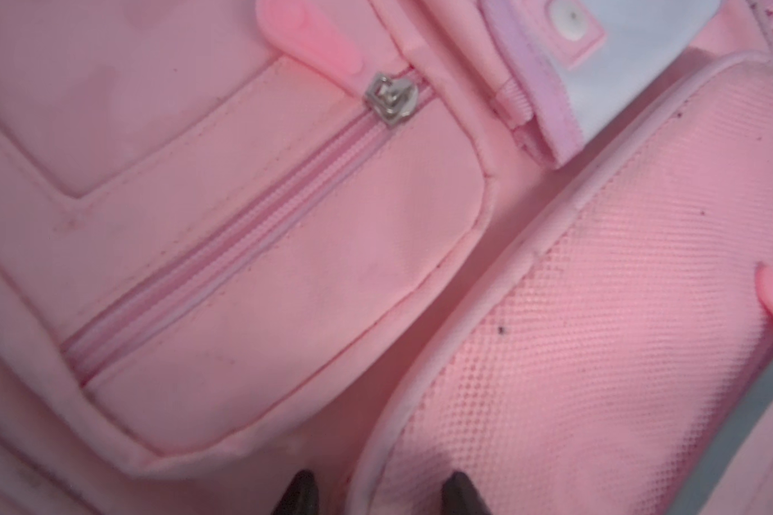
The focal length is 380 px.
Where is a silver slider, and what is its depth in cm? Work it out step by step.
Location: (388, 99)
Edges: (374, 77), (411, 115)
Span in the image = √((411 − 374)² + (115 − 77)²) = 53 px
Real span ≈ 1.4 cm
Distance from the camera = focal length × real span ÷ span in the image = 380 × 1.4 ÷ 53 = 10.0 cm
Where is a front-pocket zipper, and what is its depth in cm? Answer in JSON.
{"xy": [216, 248], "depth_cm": 8.6}
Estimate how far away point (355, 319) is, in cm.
9.6
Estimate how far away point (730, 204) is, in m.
0.147
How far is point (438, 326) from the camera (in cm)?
10.9
